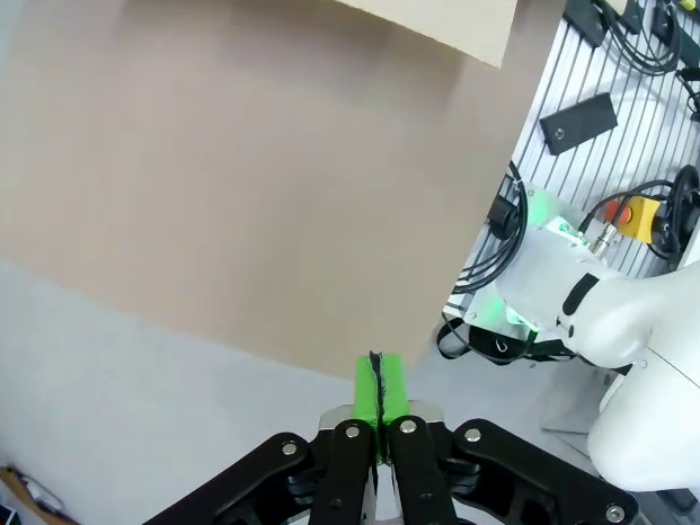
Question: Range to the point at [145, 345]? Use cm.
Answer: 122.0 centimetres.

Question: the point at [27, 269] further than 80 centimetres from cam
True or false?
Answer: False.

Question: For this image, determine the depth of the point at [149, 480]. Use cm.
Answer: 141.4 centimetres.

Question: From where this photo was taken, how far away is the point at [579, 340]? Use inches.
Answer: 16.4 inches.

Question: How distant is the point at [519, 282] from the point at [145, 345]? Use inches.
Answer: 45.7 inches.

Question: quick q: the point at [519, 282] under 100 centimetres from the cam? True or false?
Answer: True.

